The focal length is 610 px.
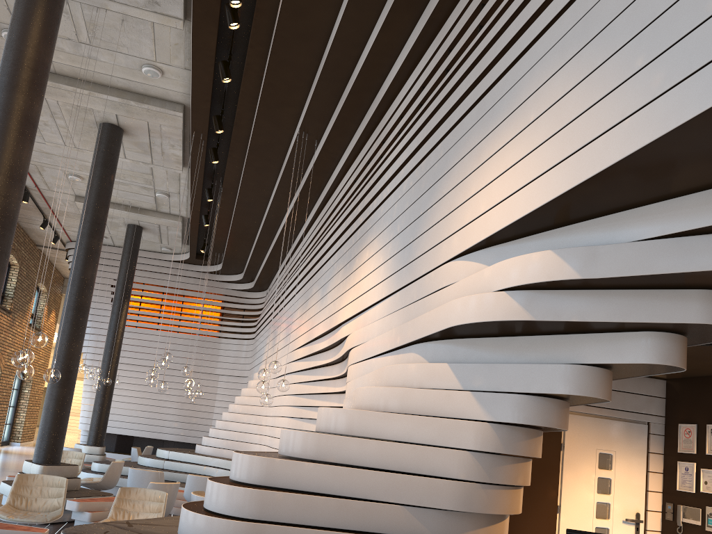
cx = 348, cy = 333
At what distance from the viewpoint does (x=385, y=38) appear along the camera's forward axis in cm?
590

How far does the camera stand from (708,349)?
4.39 m

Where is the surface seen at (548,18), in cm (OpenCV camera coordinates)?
(109, -173, 336)

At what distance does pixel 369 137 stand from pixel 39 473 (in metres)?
6.42

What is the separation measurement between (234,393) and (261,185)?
7761 millimetres

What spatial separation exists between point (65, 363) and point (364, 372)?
215 inches

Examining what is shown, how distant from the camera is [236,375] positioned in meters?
17.1

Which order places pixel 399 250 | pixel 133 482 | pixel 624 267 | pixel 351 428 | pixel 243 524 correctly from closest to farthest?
1. pixel 624 267
2. pixel 243 524
3. pixel 351 428
4. pixel 399 250
5. pixel 133 482

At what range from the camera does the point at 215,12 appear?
21.8 ft

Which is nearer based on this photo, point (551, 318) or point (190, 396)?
point (551, 318)

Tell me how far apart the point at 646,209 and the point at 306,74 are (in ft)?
17.6

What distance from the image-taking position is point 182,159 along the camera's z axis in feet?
35.3

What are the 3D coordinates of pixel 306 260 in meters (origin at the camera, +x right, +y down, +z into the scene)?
(-0.71, -1.22, 10.22)

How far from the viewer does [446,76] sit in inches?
193

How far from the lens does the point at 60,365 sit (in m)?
9.03

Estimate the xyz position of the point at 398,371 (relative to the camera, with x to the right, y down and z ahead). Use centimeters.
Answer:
(35, 27, 429)

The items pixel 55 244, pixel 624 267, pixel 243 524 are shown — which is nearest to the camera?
pixel 624 267

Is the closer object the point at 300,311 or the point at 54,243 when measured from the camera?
the point at 300,311

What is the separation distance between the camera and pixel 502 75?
388cm

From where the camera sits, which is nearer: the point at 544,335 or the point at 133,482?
the point at 544,335

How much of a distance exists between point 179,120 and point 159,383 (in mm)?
3985

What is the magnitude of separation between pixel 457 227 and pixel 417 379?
106cm

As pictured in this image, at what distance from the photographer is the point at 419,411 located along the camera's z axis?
393cm
